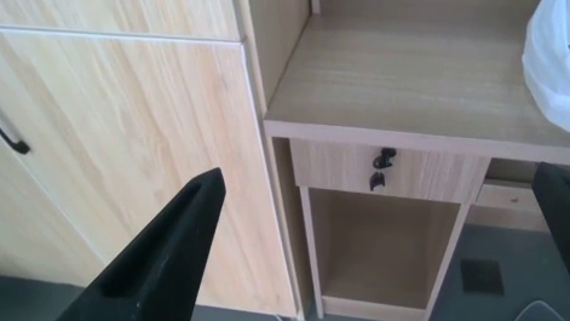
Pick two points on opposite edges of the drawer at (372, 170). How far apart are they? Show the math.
Actual size ≈ 25.6 cm
Opposite edges: (293, 163), (474, 179)
Apparent size = √((474 − 293)² + (179 − 163)²) = 182 px
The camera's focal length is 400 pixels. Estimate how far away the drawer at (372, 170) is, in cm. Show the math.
Distance = focal length × actual size / apparent size = 400 × 25.6 / 182 = 56.3 cm
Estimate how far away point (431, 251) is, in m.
0.88
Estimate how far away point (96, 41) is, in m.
0.45
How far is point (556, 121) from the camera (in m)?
0.49
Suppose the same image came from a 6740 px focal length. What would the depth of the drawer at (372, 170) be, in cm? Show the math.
Distance = focal length × actual size / apparent size = 6740 × 25.6 / 182 = 948.0 cm
